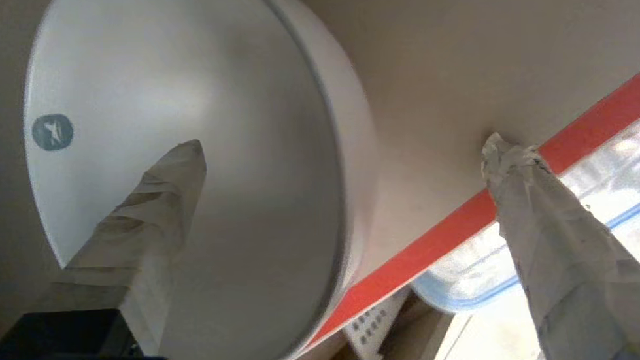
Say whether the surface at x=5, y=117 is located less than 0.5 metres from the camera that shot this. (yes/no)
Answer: yes
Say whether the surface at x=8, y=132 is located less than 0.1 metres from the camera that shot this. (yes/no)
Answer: no
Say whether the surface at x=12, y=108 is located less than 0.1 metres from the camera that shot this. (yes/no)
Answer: no
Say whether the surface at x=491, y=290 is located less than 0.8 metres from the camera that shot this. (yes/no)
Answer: yes
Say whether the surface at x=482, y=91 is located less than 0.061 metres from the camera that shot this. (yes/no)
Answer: no
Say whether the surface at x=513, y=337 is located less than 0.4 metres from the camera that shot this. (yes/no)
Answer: no
